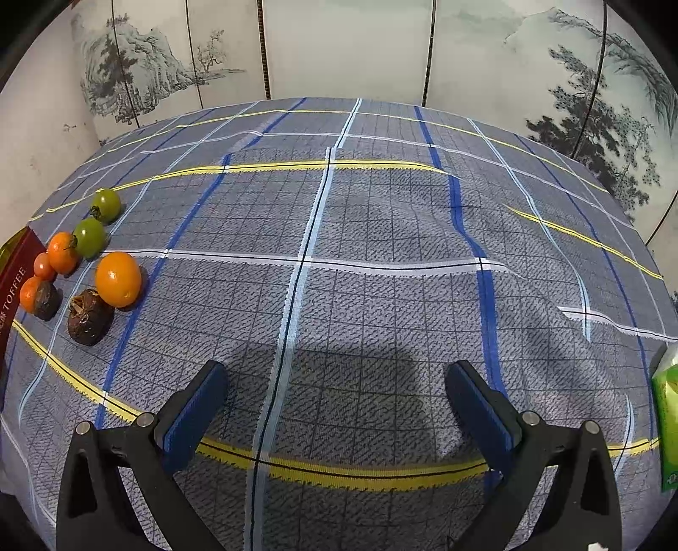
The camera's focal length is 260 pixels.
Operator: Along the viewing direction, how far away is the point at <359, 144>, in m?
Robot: I'd say 0.253 metres.
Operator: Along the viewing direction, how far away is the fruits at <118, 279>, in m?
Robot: I'd say 0.114 metres.
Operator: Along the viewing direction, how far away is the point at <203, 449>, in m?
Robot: I'd say 0.087 metres.
